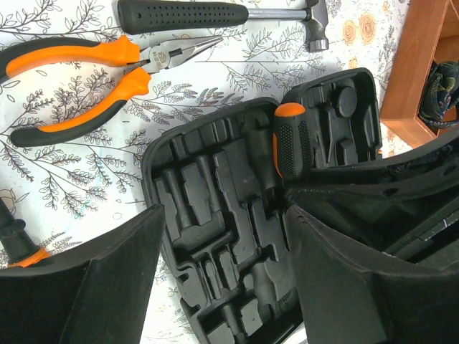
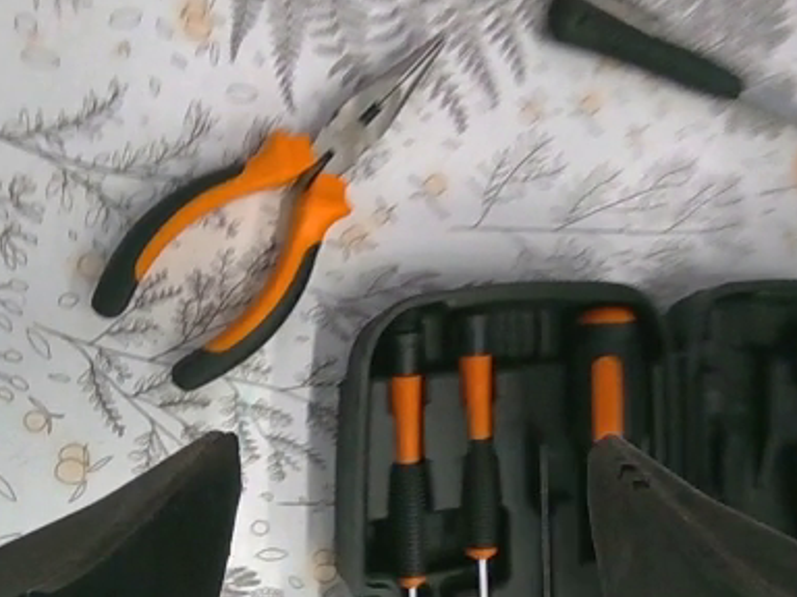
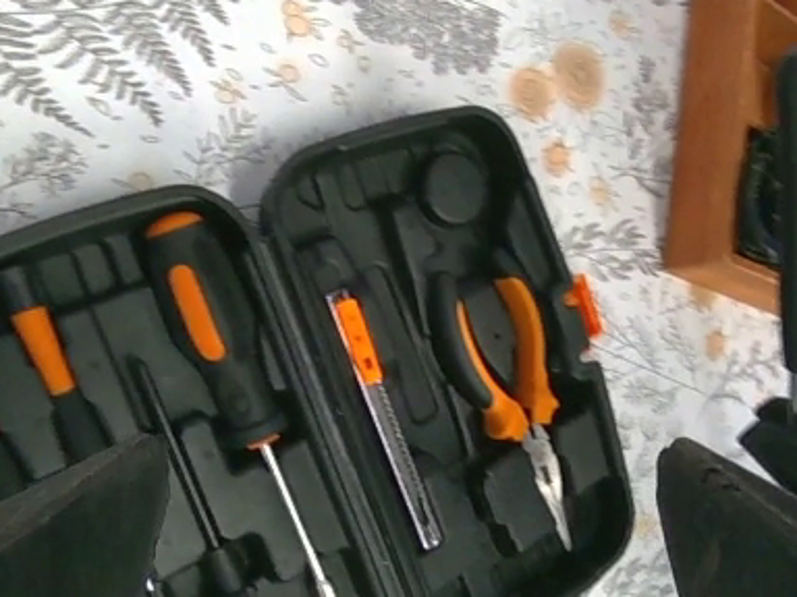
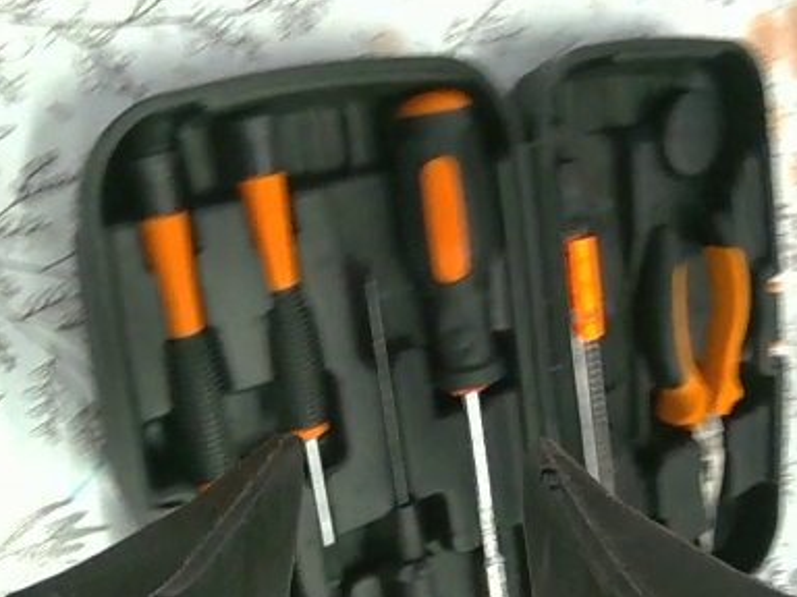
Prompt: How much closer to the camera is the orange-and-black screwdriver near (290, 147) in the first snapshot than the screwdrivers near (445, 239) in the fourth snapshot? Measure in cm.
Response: 4.5 cm.

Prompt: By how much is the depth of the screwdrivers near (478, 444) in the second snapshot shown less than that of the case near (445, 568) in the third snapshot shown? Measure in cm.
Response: 7.1 cm.

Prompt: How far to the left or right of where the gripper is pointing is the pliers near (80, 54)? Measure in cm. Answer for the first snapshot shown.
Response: Left by 8.9 cm.

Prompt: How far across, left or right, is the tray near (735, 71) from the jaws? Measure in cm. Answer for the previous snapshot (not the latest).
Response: Right by 18.9 cm.

